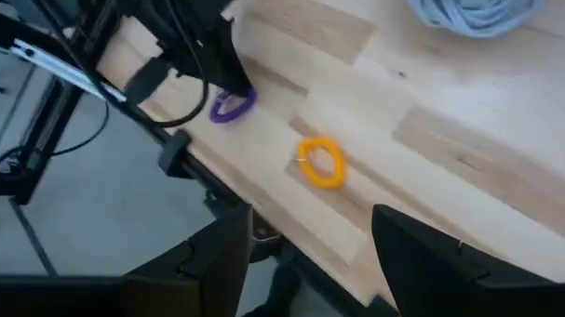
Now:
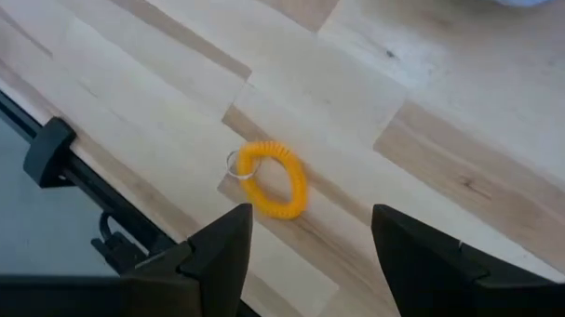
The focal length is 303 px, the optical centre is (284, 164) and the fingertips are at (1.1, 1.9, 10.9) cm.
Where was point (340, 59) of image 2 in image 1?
[367, 80]
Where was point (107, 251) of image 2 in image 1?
[211, 206]
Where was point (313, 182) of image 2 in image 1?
[350, 163]
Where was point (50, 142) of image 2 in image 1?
[175, 146]
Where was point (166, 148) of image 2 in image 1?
[250, 144]
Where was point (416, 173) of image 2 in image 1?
[423, 153]
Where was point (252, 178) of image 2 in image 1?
[308, 161]
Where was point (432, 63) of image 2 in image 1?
[430, 79]
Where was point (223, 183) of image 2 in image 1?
[287, 167]
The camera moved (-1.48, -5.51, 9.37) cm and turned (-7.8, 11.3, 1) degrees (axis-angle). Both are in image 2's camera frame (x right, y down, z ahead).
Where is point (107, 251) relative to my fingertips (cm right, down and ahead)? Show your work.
In image 1: (211, 206)
Lens distortion: small
Corrected for the turn = (211, 206) rotated by (7.8, -11.3, -1) degrees = (145, 168)
Shift in y = 168 - 251 = -83 px
Pixels from centre = 168 - 164 = 4 px
Depth = (focal length * move down - pixels from centre * move ahead) / shift = (303 * (-5.51) - 4 * 9.37) / (-83) = (-1669.53 - 37.48) / (-83) = -1707.01 / (-83) = 20.6 cm
Right of the camera = (x - centre x) * depth / focal length = (107 - 284) * 20.6 / 303 = -12.0 cm
Down from the camera = (y - centre y) * depth / focal length = (251 - 164) * 20.6 / 303 = 5.9 cm
Offset = (right, down, depth) - fingertips = (-12.0, 5.9, 20.6) - (1.1, 1.9, 10.9) = (-13.1, 4.0, 9.7) cm
Between the fingers? no
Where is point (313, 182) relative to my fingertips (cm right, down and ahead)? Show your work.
In image 1: (350, 163)
Lens distortion: small
Corrected for the turn = (350, 163) rotated by (7.8, -11.3, -1) degrees = (289, 121)
Shift in y = 121 - 182 = -61 px
Pixels from centre = 121 - 164 = -43 px
Depth = (focal length * move down - pixels from centre * move ahead) / shift = (303 * (-5.51) - (-43) * 9.37) / (-61) = (-1669.53 - (-402.91)) / (-61) = -1266.62 / (-61) = 20.8 cm
Right of the camera = (x - centre x) * depth / focal length = (313 - 284) * 20.8 / 303 = 2.0 cm
Down from the camera = (y - centre y) * depth / focal length = (182 - 164) * 20.8 / 303 = 1.2 cm
Offset = (right, down, depth) - fingertips = (2.0, 1.2, 20.8) - (1.1, 1.9, 10.9) = (0.9, -0.7, 9.9) cm
Between the fingers? no
